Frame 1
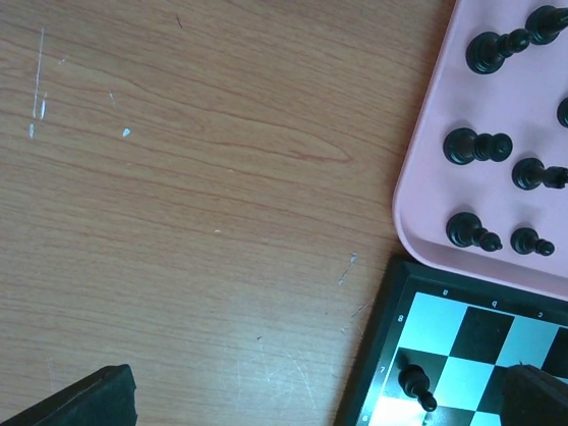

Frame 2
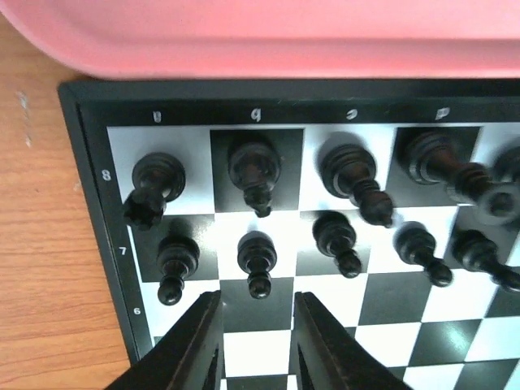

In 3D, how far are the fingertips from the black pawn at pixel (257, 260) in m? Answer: 0.025 m
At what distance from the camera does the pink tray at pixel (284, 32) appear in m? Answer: 0.106 m
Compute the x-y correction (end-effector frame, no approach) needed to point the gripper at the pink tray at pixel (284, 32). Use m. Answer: 0.008 m right, then 0.077 m up
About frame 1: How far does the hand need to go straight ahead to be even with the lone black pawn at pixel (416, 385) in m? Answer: 0.094 m
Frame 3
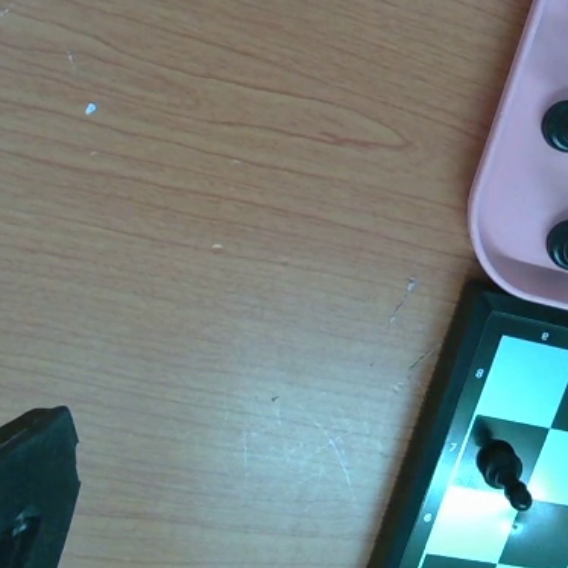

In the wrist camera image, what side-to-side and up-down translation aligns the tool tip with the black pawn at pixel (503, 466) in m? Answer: 0.058 m right, then 0.104 m down
